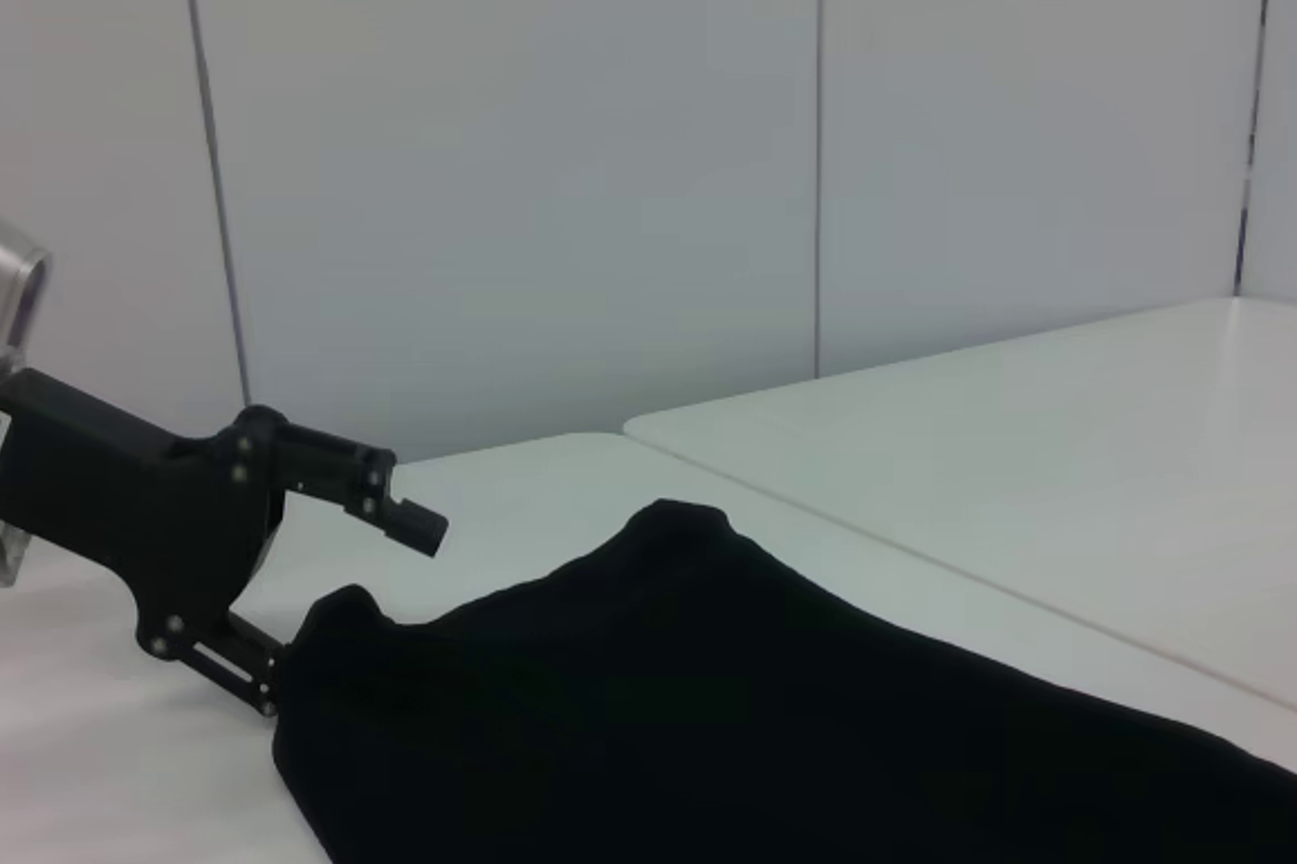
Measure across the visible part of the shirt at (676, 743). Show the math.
Physical size ≈ 30.3 cm
Opposite edges: (274, 743), (1230, 743)
Size in pixels = 1230 - 274 = 956 px
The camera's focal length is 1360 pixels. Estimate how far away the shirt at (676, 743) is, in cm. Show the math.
Distance from the camera = focal length * physical size / size in pixels = 1360 * 30.3 / 956 = 43.1 cm
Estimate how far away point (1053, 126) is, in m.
0.982
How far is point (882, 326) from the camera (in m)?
0.965
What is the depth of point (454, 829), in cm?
39.4
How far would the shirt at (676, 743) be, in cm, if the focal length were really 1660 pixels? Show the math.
Distance from the camera = focal length * physical size / size in pixels = 1660 * 30.3 / 956 = 52.6 cm
